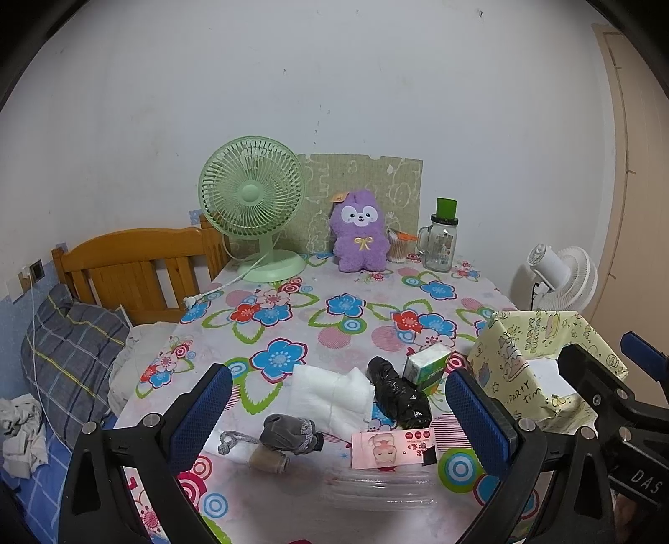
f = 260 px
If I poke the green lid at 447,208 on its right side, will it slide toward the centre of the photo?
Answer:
yes
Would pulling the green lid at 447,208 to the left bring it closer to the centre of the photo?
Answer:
yes
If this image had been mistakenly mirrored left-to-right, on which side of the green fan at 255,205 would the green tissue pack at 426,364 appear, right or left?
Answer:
left
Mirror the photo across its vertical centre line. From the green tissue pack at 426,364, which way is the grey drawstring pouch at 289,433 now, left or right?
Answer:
right
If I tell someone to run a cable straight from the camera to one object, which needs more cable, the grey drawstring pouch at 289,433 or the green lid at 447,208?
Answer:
the green lid
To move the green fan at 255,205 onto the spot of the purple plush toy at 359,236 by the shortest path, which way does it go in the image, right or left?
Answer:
right
